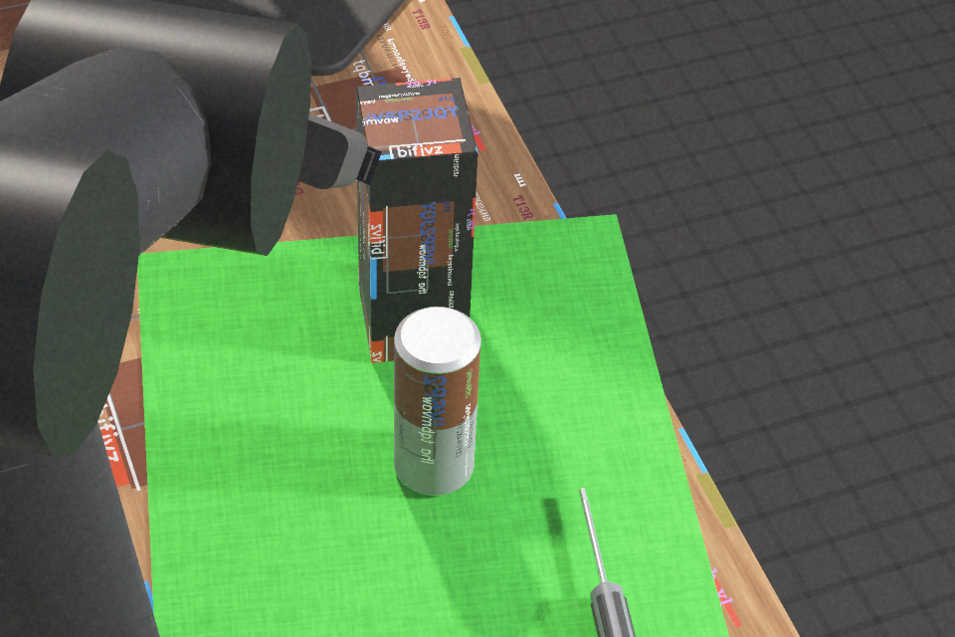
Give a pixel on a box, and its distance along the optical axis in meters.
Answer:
[415, 205], 1.250 meters

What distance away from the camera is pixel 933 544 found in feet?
7.64

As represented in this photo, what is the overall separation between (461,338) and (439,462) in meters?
0.10

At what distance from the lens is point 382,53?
1574 millimetres

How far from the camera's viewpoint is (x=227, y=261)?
141.9 centimetres

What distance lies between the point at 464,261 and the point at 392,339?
8.6 cm

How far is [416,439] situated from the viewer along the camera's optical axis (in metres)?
1.24

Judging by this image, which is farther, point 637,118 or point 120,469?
point 637,118

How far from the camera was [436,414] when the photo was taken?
122.0 cm

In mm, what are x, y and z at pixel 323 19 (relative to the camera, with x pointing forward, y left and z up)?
(1584, 124, 240)

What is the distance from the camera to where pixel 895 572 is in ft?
7.55

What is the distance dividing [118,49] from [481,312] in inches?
25.88

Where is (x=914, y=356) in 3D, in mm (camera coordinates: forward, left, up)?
(2522, -560, -49)

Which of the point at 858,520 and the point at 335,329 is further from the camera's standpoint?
the point at 858,520

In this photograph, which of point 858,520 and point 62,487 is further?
point 858,520

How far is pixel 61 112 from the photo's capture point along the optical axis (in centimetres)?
66.7

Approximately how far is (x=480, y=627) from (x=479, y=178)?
0.40 metres

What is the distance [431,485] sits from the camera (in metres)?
1.28
